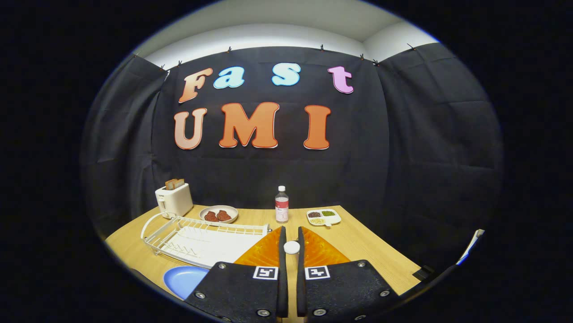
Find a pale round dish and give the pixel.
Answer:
(218, 213)

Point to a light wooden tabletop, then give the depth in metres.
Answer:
(358, 242), 0.421 metres

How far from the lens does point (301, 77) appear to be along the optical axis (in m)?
0.745

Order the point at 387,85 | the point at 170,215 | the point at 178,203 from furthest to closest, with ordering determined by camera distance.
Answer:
the point at 387,85, the point at 178,203, the point at 170,215

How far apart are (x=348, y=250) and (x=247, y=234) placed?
0.364 metres

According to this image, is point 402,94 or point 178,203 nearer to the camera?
point 178,203

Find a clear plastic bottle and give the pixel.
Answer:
[281, 204]

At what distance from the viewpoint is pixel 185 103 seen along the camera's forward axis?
0.703m

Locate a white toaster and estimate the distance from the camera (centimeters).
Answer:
[174, 200], 47.5 centimeters

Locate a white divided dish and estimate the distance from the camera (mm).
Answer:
(323,216), 626 mm

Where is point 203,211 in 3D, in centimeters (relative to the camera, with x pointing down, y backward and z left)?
(24.5, -59.1, 42.5)

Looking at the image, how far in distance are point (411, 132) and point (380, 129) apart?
0.208 meters

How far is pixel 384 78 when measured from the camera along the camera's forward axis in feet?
2.228

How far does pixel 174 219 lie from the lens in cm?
38.3

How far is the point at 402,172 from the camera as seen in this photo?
0.690 meters

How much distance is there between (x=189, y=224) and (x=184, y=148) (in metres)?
0.554

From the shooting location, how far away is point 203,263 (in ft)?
0.857

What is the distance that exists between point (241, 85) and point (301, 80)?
0.371 m

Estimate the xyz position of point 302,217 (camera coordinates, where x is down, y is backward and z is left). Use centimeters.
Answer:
(27.9, -66.9, -5.9)

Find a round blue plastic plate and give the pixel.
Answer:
[183, 279]

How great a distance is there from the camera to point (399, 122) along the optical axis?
679 mm

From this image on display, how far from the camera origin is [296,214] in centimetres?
70.8

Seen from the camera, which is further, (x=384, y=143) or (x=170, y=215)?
(x=384, y=143)
